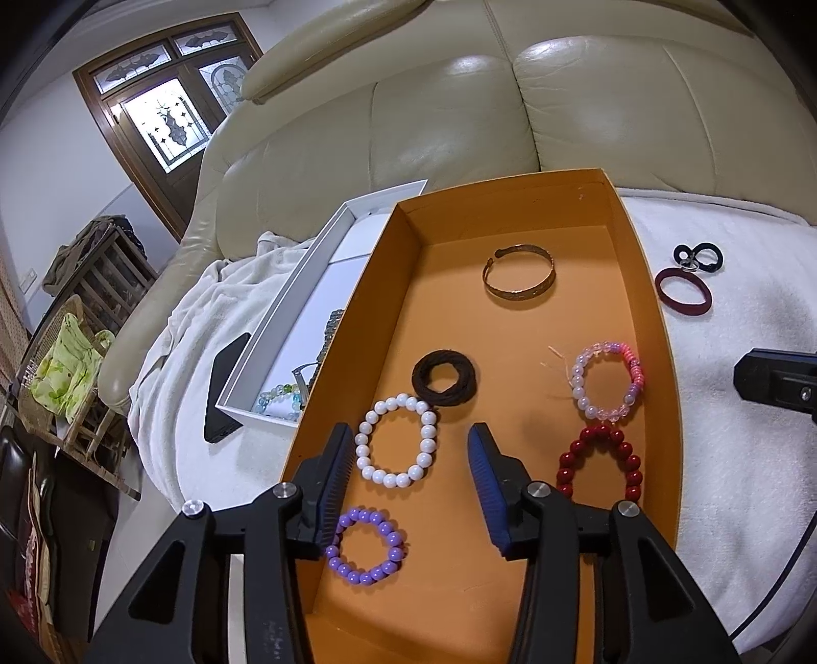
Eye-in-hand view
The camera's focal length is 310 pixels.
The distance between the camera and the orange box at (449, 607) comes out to 13.0 cm.
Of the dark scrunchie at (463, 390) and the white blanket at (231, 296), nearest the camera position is the dark scrunchie.
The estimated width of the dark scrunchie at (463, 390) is 4.3 cm.
